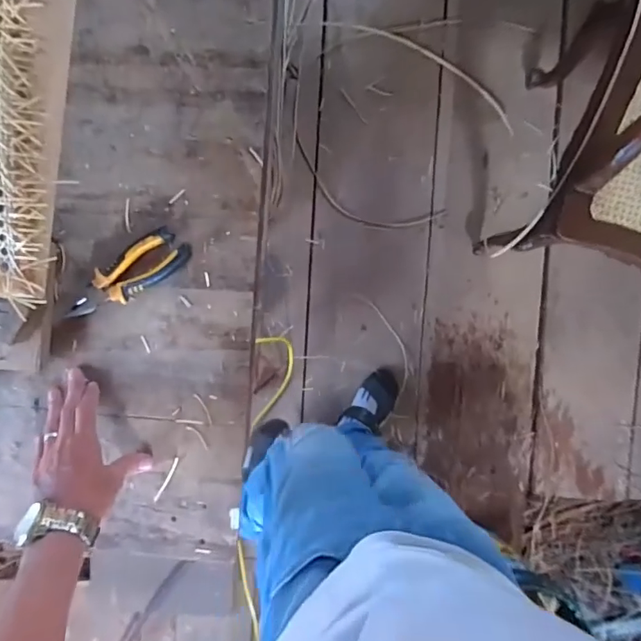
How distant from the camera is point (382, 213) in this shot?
1335 millimetres

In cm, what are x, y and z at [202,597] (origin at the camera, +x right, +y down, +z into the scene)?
(-34.0, 78.0, 136.3)

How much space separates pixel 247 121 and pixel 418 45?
3.058 ft

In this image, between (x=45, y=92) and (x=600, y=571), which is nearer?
(x=45, y=92)

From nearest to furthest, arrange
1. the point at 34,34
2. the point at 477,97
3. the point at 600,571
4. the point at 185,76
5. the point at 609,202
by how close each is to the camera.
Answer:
the point at 34,34 → the point at 185,76 → the point at 609,202 → the point at 477,97 → the point at 600,571

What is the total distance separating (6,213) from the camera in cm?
42.9

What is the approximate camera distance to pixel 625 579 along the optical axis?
1.63 metres

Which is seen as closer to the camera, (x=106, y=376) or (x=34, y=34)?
(x=34, y=34)

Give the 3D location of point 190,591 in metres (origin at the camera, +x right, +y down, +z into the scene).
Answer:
(-0.376, 0.766, 1.365)

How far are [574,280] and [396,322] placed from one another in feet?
1.59

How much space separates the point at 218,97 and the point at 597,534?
170.3cm

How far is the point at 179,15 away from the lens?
0.54m

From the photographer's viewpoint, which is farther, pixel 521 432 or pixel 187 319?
pixel 521 432

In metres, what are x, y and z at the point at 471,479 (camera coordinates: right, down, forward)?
(0.411, 0.442, 1.433)

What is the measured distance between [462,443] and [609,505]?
52.0 centimetres

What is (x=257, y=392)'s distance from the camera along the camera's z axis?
4.281 feet

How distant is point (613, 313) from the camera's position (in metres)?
1.40

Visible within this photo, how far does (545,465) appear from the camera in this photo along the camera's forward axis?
1.47m

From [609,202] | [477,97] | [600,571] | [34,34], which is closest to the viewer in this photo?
[34,34]

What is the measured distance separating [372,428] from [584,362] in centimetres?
62.2

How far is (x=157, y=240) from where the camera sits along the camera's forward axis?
54.2 cm

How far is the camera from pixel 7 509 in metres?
0.58

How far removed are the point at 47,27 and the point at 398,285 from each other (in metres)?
1.07
